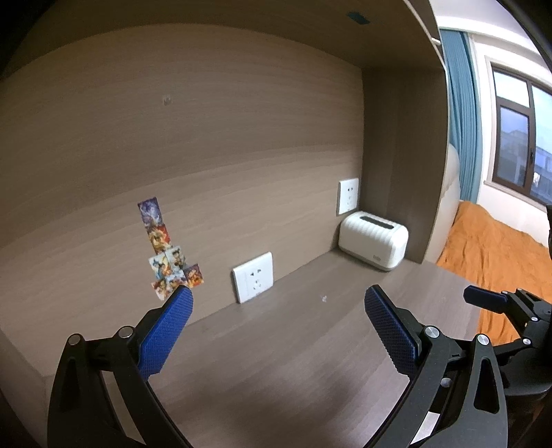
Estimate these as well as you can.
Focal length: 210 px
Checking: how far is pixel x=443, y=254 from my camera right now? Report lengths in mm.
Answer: The depth is 857 mm.
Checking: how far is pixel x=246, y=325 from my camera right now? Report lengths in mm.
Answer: The depth is 351 mm.
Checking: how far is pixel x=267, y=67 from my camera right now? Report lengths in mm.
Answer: The depth is 268 mm.
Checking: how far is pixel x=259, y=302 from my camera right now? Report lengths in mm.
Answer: The depth is 403 mm.
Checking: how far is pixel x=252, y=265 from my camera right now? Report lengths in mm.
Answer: The depth is 383 mm.
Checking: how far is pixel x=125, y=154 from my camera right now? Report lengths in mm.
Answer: The depth is 199 mm.
